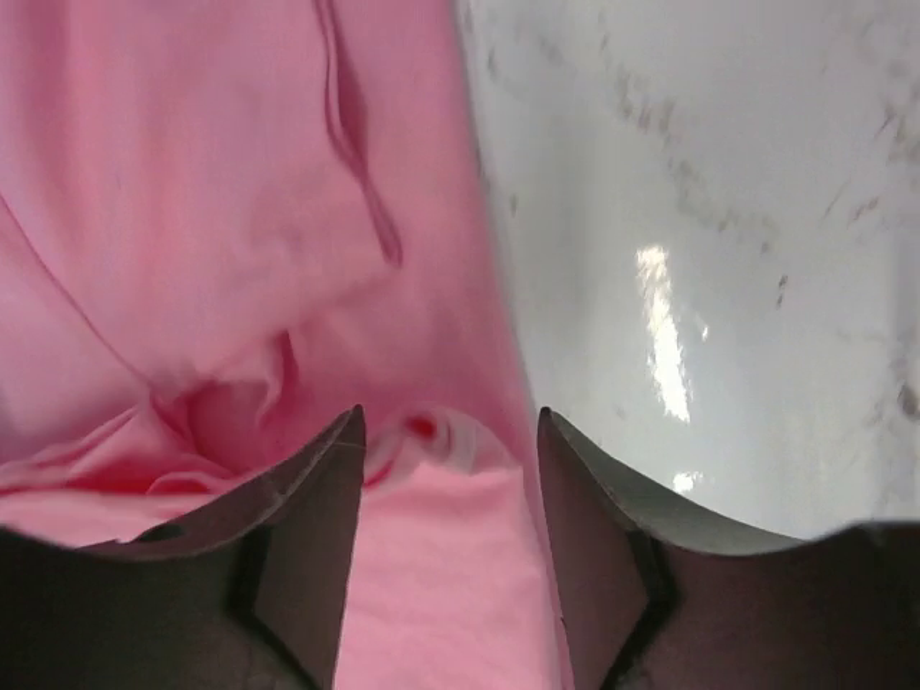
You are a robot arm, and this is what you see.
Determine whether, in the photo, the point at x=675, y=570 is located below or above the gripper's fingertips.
below

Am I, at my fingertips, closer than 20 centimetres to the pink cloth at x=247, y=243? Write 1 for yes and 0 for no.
1

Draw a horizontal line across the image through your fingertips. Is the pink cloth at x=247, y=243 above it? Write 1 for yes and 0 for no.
1

